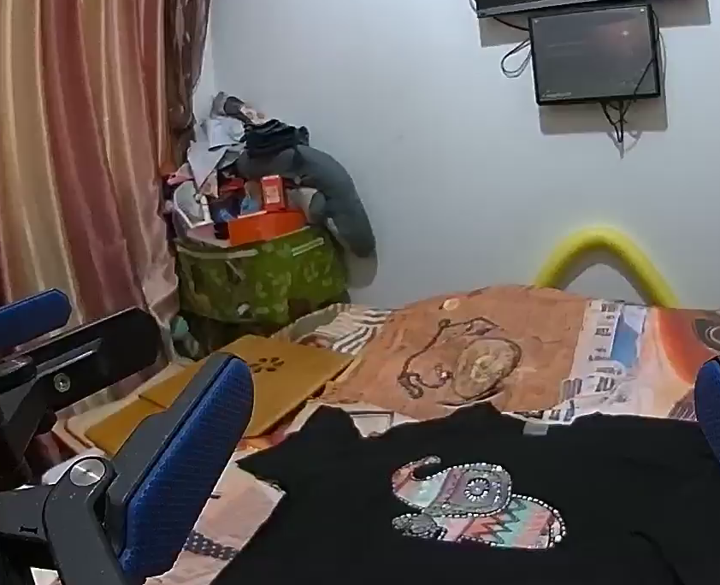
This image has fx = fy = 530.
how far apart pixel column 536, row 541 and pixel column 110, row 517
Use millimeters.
I get 443 mm.
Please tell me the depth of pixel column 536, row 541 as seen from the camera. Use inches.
That's 16.8 in.
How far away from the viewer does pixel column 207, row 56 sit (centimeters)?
Maybe 224.4 cm.
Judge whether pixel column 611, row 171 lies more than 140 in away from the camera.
No.
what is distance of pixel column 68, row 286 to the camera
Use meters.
It's 1.657 m away.
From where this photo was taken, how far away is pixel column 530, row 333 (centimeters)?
Approximately 92.8 cm.
